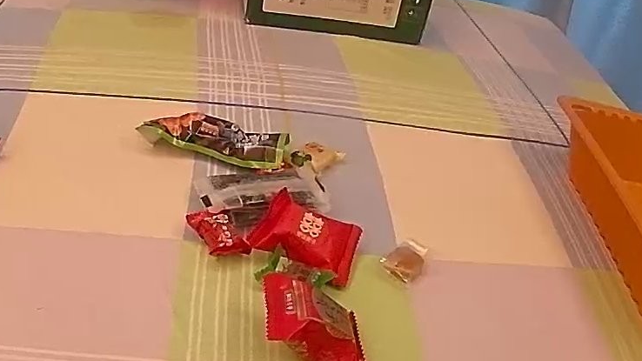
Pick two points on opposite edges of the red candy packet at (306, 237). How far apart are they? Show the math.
Actual size ≈ 6.3 cm
Opposite edges: (264, 216), (352, 260)
Size in the image = √((352 - 264)² + (260 - 216)²) = 98 px
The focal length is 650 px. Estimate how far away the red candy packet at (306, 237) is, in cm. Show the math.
Depth = focal length · actual size / size in the image = 650 · 6.3 / 98 = 41.8 cm
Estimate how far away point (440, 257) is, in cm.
44.1
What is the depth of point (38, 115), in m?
0.497
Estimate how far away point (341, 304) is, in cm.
35.9
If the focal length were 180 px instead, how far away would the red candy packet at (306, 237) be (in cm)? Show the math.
Depth = focal length · actual size / size in the image = 180 · 6.3 / 98 = 11.6 cm
